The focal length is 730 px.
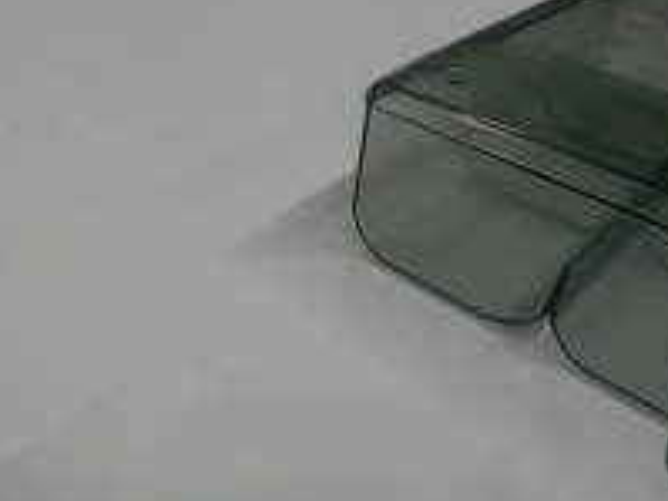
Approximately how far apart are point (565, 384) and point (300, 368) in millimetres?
64

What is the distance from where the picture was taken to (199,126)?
0.265 metres

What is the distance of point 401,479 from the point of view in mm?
151

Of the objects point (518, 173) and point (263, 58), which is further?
point (263, 58)

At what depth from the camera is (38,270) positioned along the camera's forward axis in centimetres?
18.7

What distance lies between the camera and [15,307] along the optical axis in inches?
6.89

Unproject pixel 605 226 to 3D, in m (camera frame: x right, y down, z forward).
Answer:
(0.057, -0.005, 0.164)

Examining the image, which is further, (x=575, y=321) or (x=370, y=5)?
(x=370, y=5)

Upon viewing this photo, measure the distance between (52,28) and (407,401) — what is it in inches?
9.90

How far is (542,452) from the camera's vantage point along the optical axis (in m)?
0.162

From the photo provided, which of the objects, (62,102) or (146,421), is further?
(62,102)

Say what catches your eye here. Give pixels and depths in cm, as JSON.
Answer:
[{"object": "box", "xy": [662, 149], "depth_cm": 27.7}]

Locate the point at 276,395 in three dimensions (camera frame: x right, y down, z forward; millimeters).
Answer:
(-13, 33, 164)

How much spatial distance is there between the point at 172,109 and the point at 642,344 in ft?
0.591

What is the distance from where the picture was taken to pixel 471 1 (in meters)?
0.420

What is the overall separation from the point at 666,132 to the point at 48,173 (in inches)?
8.65

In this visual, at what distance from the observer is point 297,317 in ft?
0.613

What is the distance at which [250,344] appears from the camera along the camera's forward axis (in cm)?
17.7
